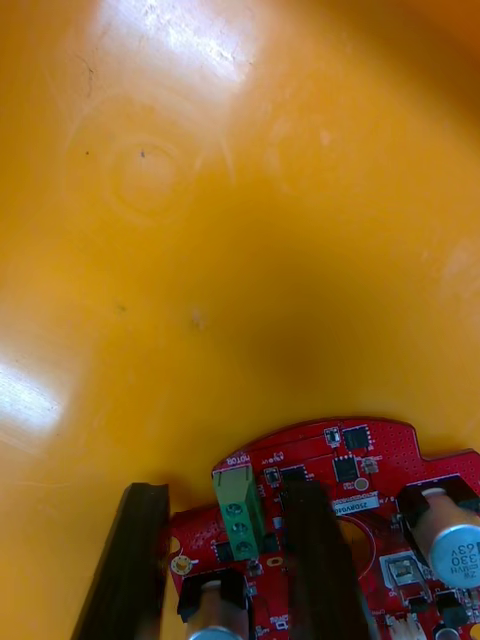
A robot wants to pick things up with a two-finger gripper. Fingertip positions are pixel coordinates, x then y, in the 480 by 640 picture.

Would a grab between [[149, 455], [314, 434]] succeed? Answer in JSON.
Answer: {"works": false, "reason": "slips"}

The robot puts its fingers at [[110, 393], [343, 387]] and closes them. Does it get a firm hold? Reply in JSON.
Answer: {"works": false, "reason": "misses"}

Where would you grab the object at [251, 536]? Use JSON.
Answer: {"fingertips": [[174, 513], [302, 499]]}

